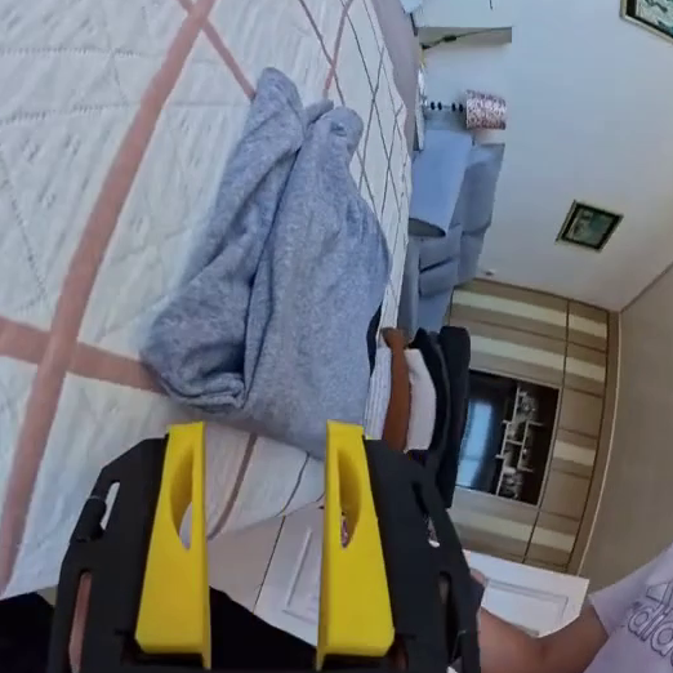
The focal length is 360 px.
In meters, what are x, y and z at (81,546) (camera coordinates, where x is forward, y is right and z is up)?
(0.057, -0.057, -0.045)

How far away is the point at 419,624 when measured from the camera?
0.186 feet

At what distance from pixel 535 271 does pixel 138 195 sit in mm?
3890

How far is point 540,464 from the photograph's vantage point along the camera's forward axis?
3296 millimetres

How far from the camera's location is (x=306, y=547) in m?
2.008

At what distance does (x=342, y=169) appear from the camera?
299mm

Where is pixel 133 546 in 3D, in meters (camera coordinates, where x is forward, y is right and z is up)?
(0.061, -0.044, -0.045)

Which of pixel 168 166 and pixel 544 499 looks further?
pixel 544 499

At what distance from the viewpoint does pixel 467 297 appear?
383.8 centimetres

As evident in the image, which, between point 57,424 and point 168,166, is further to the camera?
point 168,166

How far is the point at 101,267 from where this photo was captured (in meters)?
0.120

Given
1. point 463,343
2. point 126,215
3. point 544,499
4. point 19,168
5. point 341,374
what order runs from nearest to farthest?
point 19,168
point 126,215
point 341,374
point 463,343
point 544,499

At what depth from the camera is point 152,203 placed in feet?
0.467

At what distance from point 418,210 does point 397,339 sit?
130.0 centimetres

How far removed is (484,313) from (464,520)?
6.806 ft

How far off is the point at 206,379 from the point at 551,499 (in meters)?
4.000

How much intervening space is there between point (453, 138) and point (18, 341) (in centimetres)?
238.2

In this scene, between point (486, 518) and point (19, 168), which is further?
point (486, 518)

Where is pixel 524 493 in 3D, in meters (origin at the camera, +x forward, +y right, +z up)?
(3.249, 1.975, -1.419)

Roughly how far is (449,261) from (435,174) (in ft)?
3.885

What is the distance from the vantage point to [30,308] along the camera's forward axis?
0.299ft

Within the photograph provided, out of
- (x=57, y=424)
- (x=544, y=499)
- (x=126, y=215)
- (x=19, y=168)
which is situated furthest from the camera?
(x=544, y=499)

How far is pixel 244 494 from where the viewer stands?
9.96 inches
